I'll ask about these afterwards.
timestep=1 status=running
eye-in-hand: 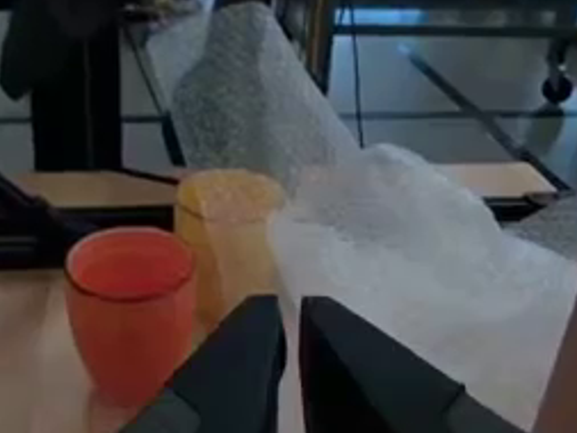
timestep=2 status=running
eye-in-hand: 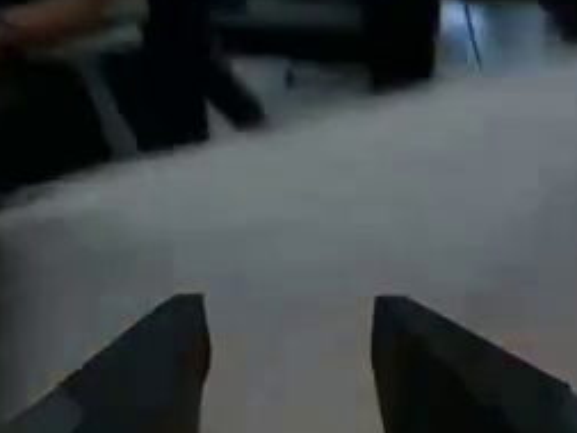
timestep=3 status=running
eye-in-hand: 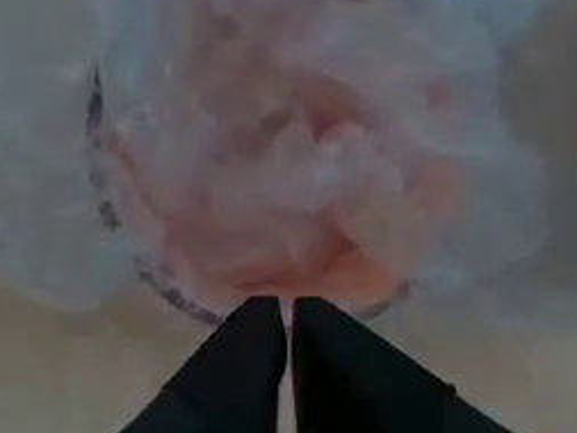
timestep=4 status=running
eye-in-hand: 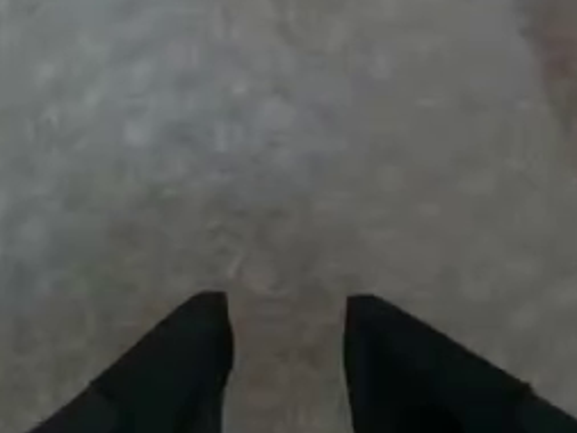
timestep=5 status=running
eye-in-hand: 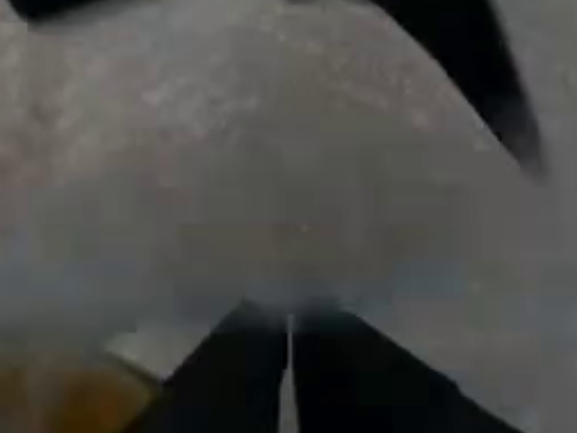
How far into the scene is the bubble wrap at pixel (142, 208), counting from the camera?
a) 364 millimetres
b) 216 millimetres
b
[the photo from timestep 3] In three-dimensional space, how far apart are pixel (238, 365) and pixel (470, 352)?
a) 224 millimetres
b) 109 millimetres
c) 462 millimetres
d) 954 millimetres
a
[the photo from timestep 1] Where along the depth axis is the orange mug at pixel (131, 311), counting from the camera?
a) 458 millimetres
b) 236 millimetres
a
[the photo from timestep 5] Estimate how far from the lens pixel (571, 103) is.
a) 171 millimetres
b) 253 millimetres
b
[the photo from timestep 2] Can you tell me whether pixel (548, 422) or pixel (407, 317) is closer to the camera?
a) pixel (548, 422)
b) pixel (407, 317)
a
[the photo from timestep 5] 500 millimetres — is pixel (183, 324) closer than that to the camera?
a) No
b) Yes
b
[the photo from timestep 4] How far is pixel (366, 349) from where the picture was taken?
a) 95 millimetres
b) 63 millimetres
a
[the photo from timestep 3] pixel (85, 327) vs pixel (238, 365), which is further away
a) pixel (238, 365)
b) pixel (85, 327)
b
